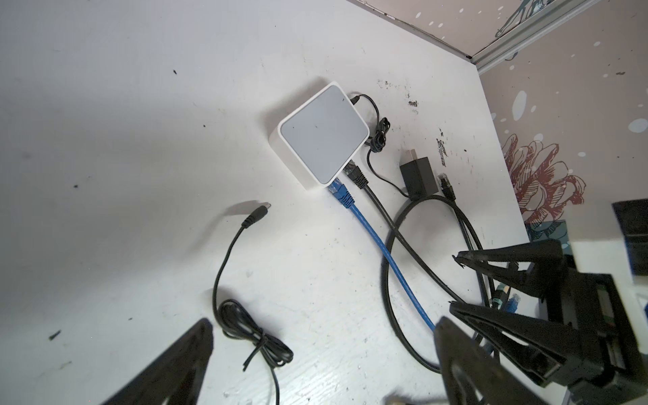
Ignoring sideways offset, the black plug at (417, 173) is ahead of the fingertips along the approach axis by 0.216 m.
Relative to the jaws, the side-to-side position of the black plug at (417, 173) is 0.128 m to the right.
